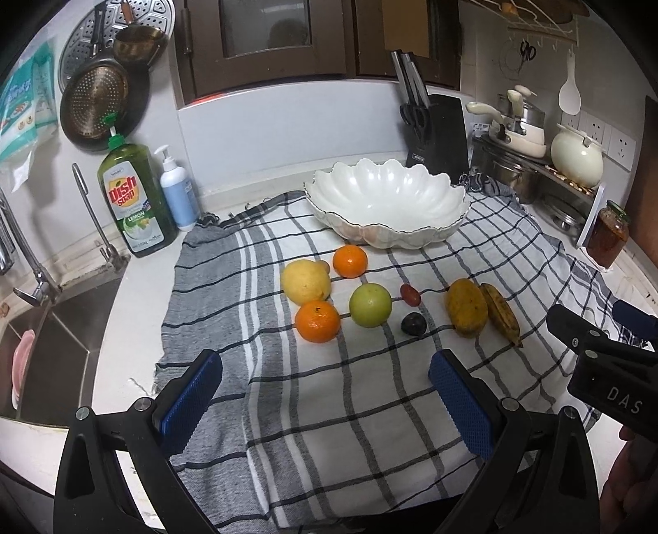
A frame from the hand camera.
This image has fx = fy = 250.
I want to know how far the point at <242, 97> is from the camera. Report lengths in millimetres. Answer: 390 mm, roughly.
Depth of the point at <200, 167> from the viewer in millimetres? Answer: I'd say 457 mm.
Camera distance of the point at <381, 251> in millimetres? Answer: It's about 378 mm away.
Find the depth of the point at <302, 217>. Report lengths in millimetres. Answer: It's 464 mm away.
